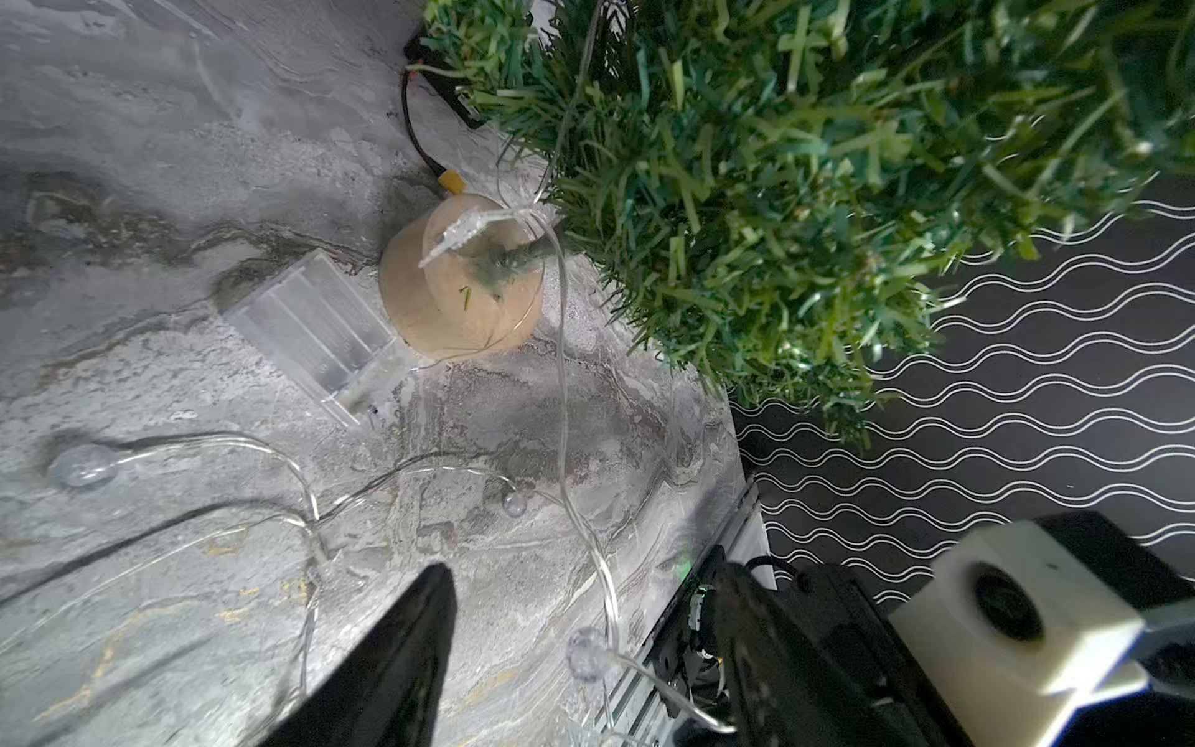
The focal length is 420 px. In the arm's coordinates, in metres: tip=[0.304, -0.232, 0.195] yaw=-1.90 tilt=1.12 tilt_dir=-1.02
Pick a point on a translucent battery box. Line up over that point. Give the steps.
Translucent battery box: pixel (309, 320)
Spot straight below the gripper: (288, 539)
Gap right in the picture: about -0.015 m (as if seen from straight overhead; perspective puts the point's pixel right of the landing spot)
Gap up in the picture: about 0.097 m
Picture right, in the arm's axes = (cos(yaw), sin(yaw)) = (cos(-1.90), sin(-1.90)) = (-0.323, -0.946)
Picture up, in the arm's axes = (-sin(yaw), cos(yaw)) = (0.946, -0.323)
Move = gap right * picture right + gap up * picture up = -0.015 * (-0.323, -0.946) + 0.097 * (0.946, -0.323) = (0.097, -0.017) m
New position = tip + move = (0.304, -0.232) + (0.097, -0.017) = (0.401, -0.249) m
Distance to move = sqrt(0.097^2 + (-0.017)^2) = 0.098 m
Lined up before the move (within 0.02 m)? 0.098 >= 0.02, so no
